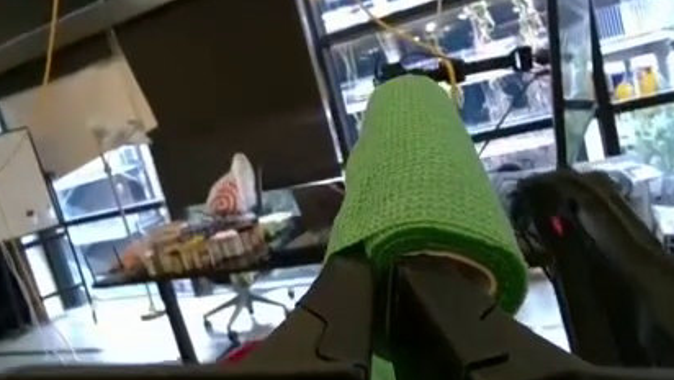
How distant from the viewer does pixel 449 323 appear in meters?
0.07

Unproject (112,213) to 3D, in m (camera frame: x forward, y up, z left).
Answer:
(4.404, -0.199, 1.898)

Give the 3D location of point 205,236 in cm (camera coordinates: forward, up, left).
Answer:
(254.4, -22.4, 63.8)

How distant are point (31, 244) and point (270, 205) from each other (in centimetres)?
255.8

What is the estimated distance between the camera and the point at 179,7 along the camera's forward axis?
373.4 cm

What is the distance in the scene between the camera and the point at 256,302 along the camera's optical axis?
3748 millimetres

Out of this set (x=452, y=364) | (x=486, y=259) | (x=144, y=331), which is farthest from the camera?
(x=144, y=331)

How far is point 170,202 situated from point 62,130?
4.005 feet

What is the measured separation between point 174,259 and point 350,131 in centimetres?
153.6

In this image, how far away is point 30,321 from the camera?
15.270 ft

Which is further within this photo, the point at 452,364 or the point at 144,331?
the point at 144,331

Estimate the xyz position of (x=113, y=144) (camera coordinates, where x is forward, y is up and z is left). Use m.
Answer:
(4.221, 0.364, 1.811)

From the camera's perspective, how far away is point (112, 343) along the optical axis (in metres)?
4.02

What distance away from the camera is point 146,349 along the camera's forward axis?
3.75 metres

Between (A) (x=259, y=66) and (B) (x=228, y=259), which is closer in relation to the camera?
(B) (x=228, y=259)

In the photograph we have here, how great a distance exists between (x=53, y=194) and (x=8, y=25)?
1479mm

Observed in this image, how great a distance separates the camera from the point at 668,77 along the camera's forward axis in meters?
2.88

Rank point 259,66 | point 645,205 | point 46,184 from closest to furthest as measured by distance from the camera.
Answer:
point 645,205
point 259,66
point 46,184

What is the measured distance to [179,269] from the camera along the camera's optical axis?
2.48 m

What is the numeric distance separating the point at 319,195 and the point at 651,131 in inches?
76.13

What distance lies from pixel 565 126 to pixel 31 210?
4.66 m

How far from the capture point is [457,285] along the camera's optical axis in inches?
3.26
